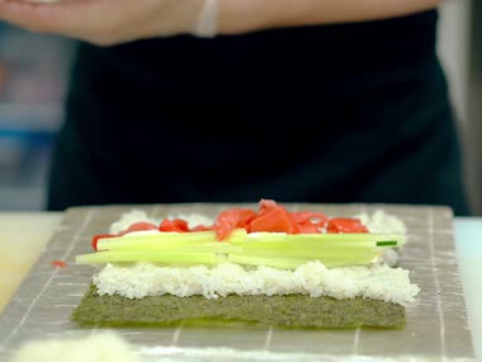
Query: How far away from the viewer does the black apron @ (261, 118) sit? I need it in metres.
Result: 1.34 meters, roughly.
